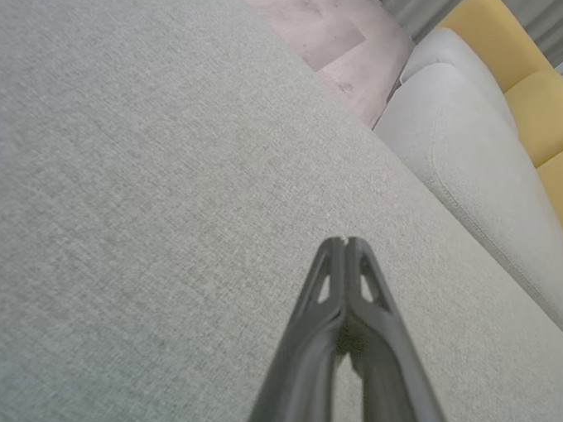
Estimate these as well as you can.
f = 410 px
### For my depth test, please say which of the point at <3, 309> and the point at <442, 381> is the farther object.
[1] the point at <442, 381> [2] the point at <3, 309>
[1] the point at <442, 381>

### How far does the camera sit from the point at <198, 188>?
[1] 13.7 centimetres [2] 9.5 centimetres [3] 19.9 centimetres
[3] 19.9 centimetres

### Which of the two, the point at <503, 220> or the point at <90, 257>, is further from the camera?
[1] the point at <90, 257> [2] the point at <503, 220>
[2] the point at <503, 220>

